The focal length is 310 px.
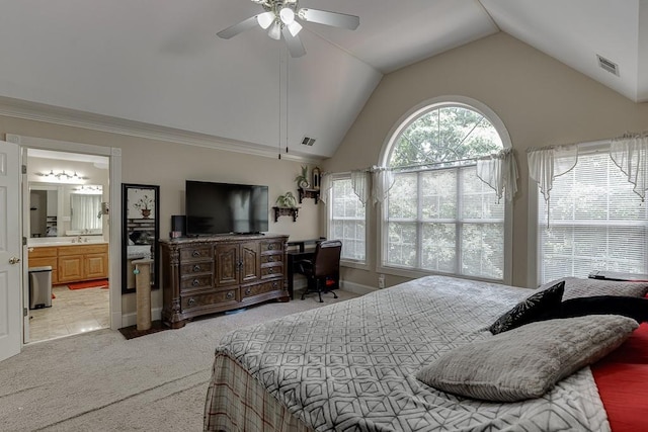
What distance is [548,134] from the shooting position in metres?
3.55

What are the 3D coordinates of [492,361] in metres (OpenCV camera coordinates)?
(0.57, 0.49, 1.06)

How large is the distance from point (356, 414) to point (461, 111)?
4.29m

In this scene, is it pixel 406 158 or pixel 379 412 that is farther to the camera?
pixel 406 158

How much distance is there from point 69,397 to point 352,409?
2.56 meters

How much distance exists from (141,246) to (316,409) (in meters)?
3.76

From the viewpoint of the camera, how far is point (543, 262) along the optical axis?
3619 millimetres

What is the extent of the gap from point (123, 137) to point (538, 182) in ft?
16.5

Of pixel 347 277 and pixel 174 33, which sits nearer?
pixel 174 33

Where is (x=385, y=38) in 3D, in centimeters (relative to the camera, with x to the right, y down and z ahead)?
(78, -225, 396)

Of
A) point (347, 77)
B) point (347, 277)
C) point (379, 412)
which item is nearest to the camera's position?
point (379, 412)

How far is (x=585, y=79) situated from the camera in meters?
3.32

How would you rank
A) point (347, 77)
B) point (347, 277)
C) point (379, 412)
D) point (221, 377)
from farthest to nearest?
1. point (347, 277)
2. point (347, 77)
3. point (221, 377)
4. point (379, 412)

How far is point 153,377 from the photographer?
269 cm

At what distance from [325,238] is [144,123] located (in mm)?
3570

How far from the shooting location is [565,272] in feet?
11.5

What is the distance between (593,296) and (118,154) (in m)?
4.74

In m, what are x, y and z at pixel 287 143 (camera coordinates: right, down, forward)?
(-0.61, -1.21, 5.18)

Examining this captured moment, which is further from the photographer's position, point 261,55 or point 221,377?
point 261,55

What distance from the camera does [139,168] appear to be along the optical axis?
4051mm

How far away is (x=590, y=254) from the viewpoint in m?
3.35

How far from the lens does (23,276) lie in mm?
3385

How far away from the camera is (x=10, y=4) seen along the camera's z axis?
2494 mm
